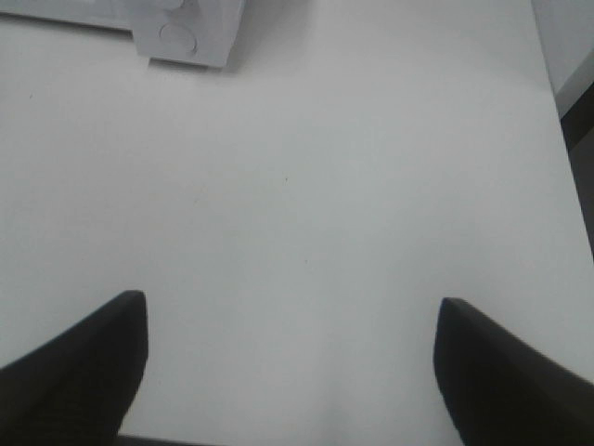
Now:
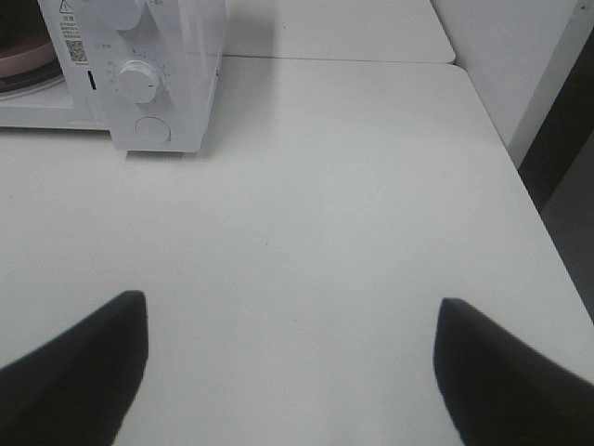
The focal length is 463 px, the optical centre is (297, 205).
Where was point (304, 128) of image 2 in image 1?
[340, 49]
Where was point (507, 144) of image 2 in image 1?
[556, 90]
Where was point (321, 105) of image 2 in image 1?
[361, 23]
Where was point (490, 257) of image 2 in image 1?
[514, 216]
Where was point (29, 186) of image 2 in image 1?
[48, 86]
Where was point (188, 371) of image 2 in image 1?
[201, 296]
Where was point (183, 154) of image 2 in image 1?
[207, 67]
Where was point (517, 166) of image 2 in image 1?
[561, 116]
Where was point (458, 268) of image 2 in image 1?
[480, 223]
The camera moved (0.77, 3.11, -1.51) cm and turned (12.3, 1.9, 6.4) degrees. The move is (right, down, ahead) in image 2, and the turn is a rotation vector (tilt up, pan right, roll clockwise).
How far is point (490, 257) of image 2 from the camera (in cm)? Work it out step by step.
In image 1: (514, 216)
Lens distortion: small
Without the rotation = (514, 216) rotated by (-12.3, -1.9, -6.4) degrees = (506, 292)
Parallax in y = 292 − 257 = 35 px
Pixels from centre = 292 − 205 = 87 px
Depth = (focal length × move down − pixels from centre × move ahead) / parallax = (463 × 3.11 − 87 × (-1.51)) / 35 = (1439.93 − (-131.37)) / 35 = 1571.3 / 35 = 44.9 cm
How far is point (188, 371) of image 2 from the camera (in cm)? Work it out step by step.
In image 1: (201, 296)
Lens distortion: small
Without the rotation = (201, 296) rotated by (-12.3, -1.9, -6.4) degrees = (195, 419)
Parallax in y = 419 − 371 = 48 px
Pixels from centre = 419 − 205 = 214 px
Depth = (focal length × move down − pixels from centre × move ahead) / parallax = (463 × 3.11 − 214 × (-1.51)) / 48 = (1439.93 − (-323.14)) / 48 = 1763.07 / 48 = 36.7 cm
